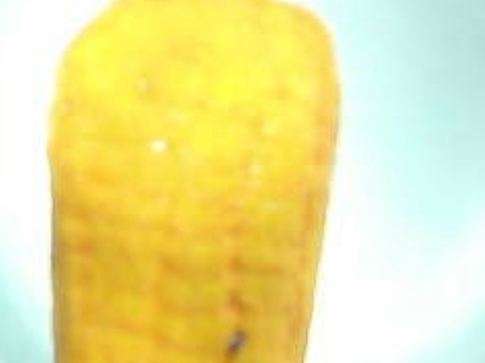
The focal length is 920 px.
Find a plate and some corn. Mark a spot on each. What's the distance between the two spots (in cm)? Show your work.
Plate: at (481, 190), depth ≈ 28.5 cm
Corn: at (196, 102), depth ≈ 9.3 cm
Offset in the image plane ≈ 9.2 cm
Depth offset = 28.5 - 9.3 = 19.2 cm
Straight-line distance = √(offset in the image plane² + depth offset²) = √(9.2² + 19.2²) = 21.3 cm
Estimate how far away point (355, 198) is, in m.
0.285
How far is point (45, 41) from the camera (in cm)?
27.1
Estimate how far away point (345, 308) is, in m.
0.291
